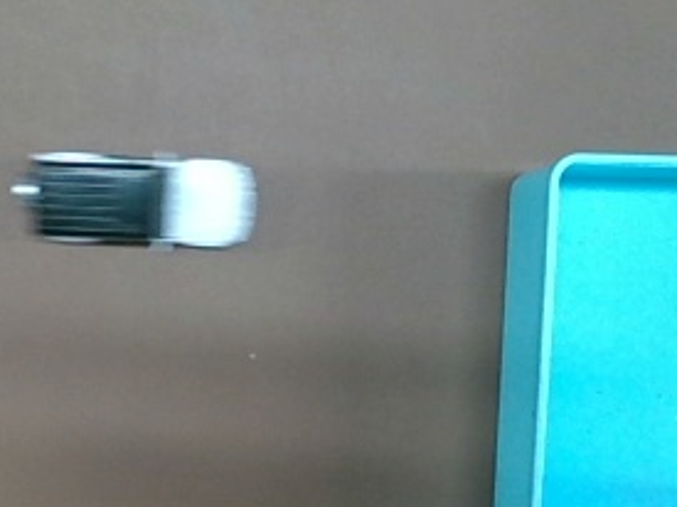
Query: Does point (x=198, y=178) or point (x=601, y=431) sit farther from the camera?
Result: point (x=601, y=431)
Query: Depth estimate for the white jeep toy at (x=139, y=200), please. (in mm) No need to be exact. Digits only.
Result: 535
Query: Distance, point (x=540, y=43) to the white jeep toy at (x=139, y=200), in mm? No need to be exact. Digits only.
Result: 258
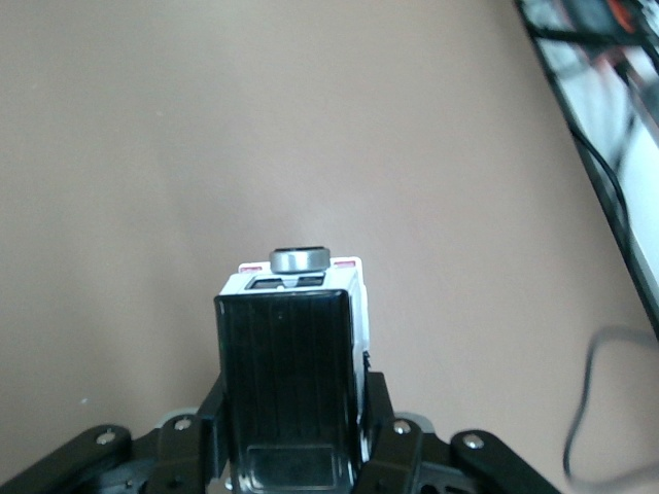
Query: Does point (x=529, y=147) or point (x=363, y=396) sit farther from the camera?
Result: point (x=529, y=147)
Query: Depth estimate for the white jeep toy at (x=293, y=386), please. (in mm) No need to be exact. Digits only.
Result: 121
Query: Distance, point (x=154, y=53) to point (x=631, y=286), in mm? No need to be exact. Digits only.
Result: 455
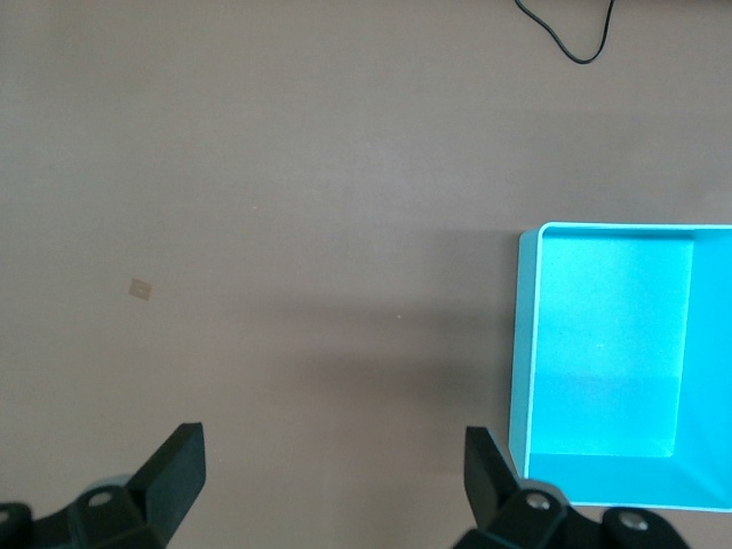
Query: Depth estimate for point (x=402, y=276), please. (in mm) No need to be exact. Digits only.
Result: 583
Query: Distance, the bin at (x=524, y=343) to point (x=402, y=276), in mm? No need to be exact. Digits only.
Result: 173
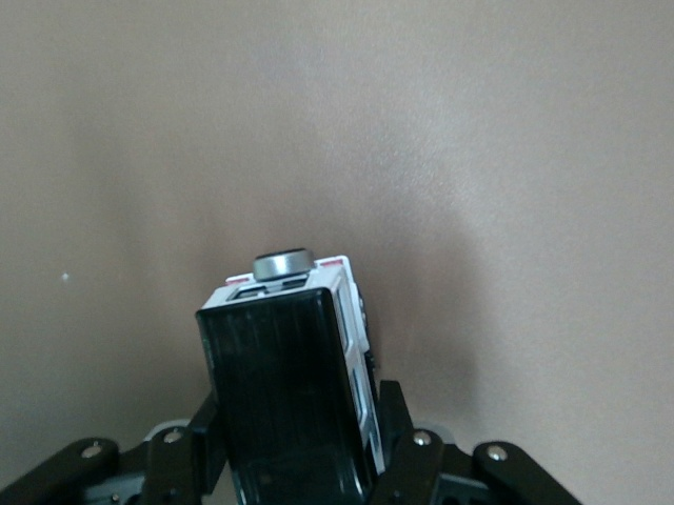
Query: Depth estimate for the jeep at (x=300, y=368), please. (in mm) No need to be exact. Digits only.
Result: 122
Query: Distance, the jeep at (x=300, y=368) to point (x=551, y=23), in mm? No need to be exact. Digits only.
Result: 158
